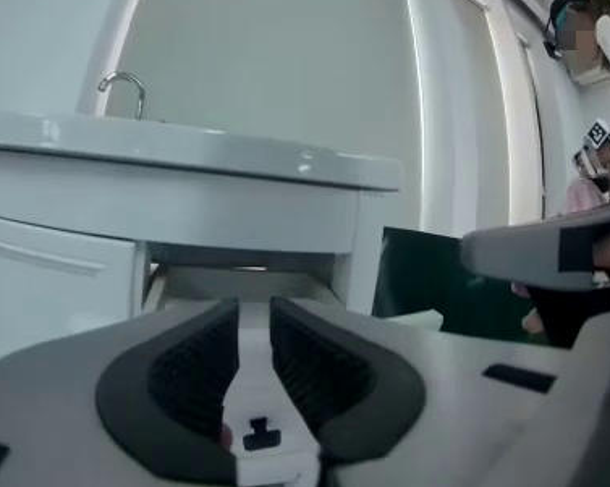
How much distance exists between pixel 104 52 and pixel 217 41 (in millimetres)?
462

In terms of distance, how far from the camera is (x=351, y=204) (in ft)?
1.121

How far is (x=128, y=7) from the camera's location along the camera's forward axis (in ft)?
1.750

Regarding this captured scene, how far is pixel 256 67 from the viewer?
2.662 ft

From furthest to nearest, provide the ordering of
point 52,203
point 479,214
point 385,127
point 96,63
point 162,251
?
point 479,214
point 385,127
point 96,63
point 162,251
point 52,203

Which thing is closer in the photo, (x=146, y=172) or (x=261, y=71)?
(x=146, y=172)

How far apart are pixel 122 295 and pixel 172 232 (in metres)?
0.104

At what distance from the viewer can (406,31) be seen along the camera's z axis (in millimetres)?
1051

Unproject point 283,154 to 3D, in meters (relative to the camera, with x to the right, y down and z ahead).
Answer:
(-0.024, -0.108, 0.283)

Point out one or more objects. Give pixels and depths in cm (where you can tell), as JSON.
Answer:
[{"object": "sink counter", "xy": [128, 156], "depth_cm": 21.0}, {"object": "faucet", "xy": [136, 94]}]

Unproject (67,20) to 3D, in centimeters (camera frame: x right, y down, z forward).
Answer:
(-82.0, -75.5, 36.5)

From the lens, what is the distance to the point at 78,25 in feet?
1.285

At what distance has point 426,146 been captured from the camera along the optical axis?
1174 mm

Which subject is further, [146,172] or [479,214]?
[479,214]

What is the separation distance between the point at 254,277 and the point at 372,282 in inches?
7.04

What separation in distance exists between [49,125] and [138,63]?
824 mm

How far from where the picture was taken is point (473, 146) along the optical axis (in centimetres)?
114.0

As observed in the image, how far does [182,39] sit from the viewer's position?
2.223 ft
